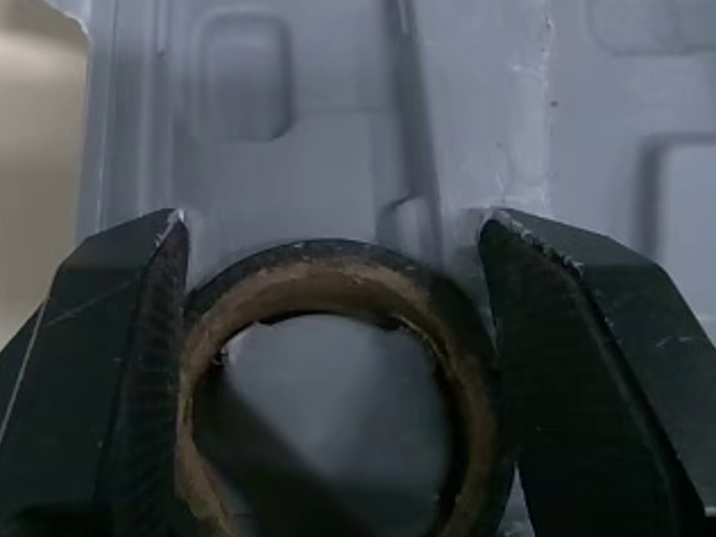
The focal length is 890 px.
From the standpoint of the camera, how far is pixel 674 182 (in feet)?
0.416

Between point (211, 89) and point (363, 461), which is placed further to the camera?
point (211, 89)

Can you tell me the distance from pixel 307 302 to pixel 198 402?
0.017 m

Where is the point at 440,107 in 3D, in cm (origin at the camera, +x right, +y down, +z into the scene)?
(1.1, -2.1, 11.9)

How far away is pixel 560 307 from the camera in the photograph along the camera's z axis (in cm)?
7.9

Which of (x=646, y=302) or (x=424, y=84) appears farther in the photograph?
(x=424, y=84)

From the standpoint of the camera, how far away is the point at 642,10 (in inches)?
5.59

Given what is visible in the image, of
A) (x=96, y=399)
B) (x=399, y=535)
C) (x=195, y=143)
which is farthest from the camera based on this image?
(x=195, y=143)

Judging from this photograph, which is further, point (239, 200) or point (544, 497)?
point (239, 200)

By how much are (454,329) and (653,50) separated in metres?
0.063

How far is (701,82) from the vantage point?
0.137 metres

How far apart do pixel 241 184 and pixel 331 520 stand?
0.145 feet

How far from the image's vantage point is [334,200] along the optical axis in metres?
0.119

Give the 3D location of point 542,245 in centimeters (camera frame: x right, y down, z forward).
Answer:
(1.7, -0.2, 8.4)

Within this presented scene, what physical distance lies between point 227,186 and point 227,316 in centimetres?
2.1

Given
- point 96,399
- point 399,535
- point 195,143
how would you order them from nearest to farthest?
1. point 96,399
2. point 399,535
3. point 195,143

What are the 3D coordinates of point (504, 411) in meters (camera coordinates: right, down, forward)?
(0.015, 0.015, 0.099)

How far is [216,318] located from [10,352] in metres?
0.039

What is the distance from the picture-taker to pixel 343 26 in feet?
0.434

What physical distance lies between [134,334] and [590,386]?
0.116 ft

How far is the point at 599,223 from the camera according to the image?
12.3 centimetres

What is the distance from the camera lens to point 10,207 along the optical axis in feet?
0.389

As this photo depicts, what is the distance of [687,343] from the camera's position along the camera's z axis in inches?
2.81
